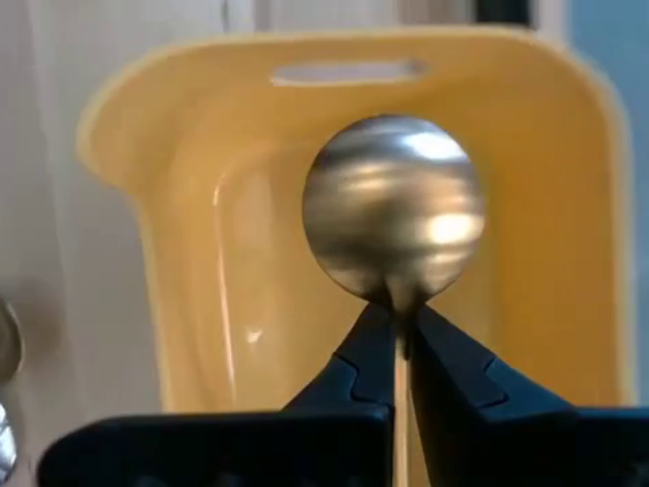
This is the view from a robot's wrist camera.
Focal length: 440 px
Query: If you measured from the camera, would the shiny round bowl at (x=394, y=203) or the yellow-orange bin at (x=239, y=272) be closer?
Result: the shiny round bowl
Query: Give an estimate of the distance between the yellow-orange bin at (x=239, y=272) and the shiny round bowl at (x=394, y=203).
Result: 11.1 cm
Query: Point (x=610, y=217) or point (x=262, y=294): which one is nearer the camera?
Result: point (x=610, y=217)
